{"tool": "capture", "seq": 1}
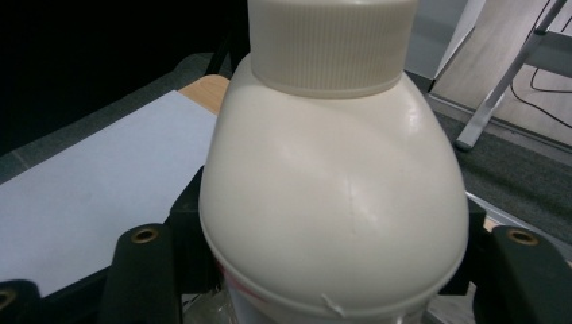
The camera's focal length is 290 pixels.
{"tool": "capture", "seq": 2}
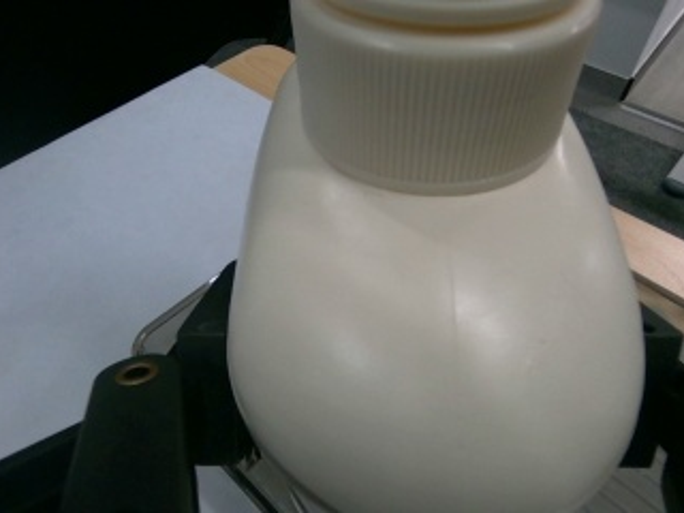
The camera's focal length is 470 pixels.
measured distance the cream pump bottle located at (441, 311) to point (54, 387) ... 0.255 metres
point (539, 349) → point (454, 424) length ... 0.015 metres
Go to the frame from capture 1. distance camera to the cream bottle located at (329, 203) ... 0.059 metres
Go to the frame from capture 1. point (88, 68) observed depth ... 1.171 metres
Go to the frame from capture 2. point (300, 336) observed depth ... 0.062 metres
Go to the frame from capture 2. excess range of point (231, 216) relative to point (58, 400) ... 0.074 metres
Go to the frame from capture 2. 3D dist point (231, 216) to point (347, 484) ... 0.273 metres
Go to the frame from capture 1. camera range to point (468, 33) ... 1.818 metres
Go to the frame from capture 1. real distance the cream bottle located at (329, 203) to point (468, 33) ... 2.246 metres
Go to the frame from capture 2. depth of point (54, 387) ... 0.247 metres
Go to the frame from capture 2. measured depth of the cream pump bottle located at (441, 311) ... 0.061 metres
